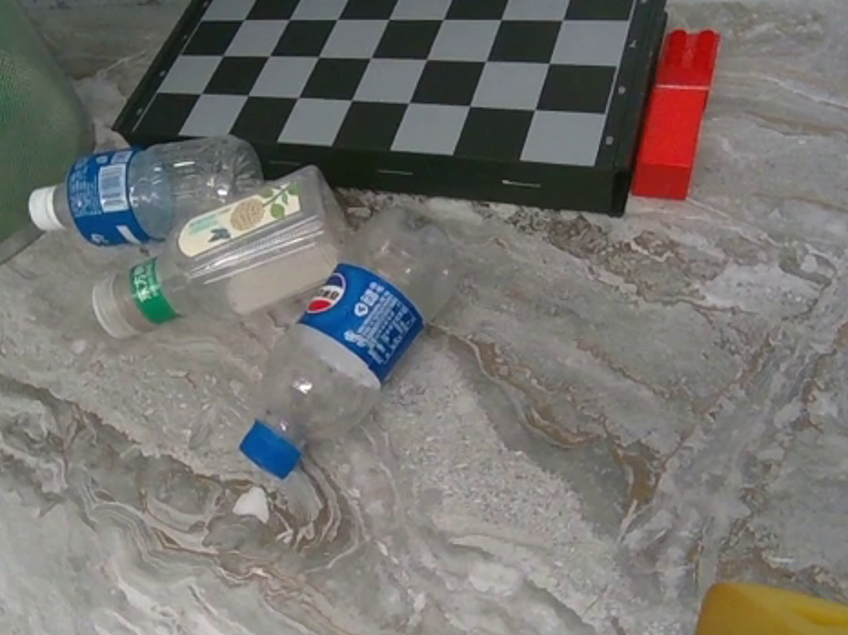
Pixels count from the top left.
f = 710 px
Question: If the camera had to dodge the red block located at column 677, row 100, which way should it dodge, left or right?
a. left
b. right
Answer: a

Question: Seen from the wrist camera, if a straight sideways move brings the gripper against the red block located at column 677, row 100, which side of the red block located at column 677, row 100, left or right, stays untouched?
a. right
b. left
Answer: a

